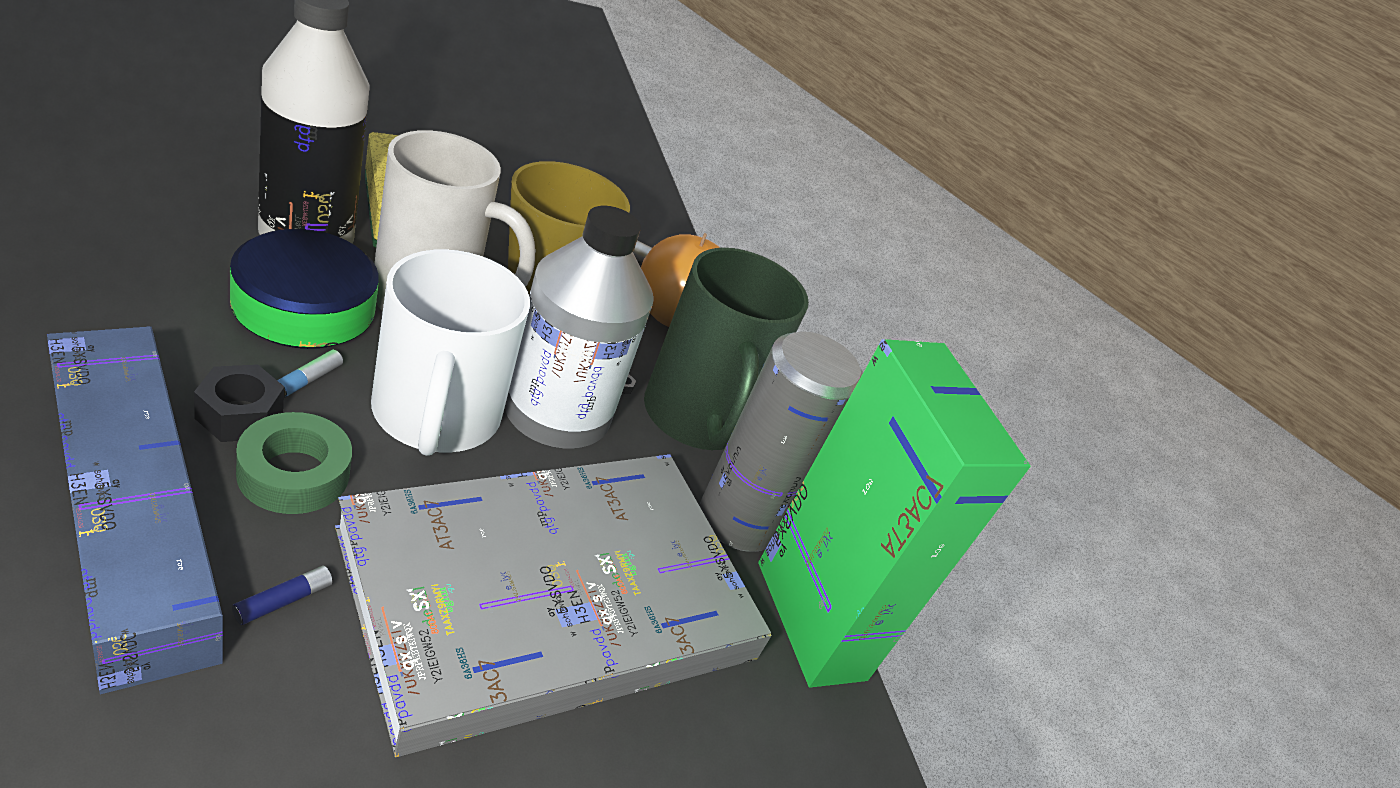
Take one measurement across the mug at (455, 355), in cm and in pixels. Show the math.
True size ~ 7.4 cm
Edge pixels: (379, 337), (513, 370)
Apparent size = sqrt((513 - 379)**2 + (370 - 337)**2) = 138 px
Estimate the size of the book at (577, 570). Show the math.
True size ~ 19.3 cm
Edge pixels: (362, 628), (715, 534)
Apparent size = sqrt((715 - 362)**2 + (628 - 534)**2) = 365 px
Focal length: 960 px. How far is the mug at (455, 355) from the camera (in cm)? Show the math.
Depth = focal length * true size / apparent size = 960 * 7.4 / 138 = 51.5 cm
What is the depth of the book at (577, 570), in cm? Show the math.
Depth = focal length * true size / apparent size = 960 * 19.3 / 365 = 50.8 cm
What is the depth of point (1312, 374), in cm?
232.3
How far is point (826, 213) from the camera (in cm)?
249.8
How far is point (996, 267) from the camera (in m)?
2.58
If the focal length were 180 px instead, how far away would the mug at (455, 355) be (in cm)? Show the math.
Depth = focal length * true size / apparent size = 180 * 7.4 / 138 = 9.7 cm
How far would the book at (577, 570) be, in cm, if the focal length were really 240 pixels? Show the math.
Depth = focal length * true size / apparent size = 240 * 19.3 / 365 = 12.7 cm
